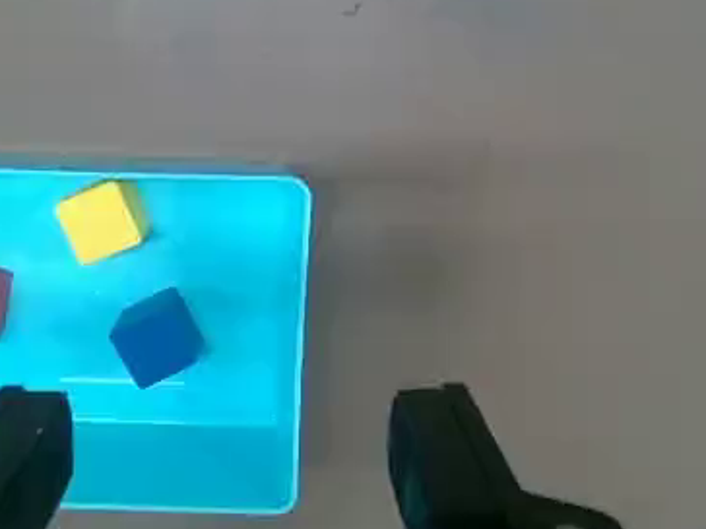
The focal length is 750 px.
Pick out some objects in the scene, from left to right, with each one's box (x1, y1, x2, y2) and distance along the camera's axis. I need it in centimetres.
- yellow cube: [54, 180, 147, 264], 52.9 cm
- blue cube: [111, 287, 204, 388], 54.6 cm

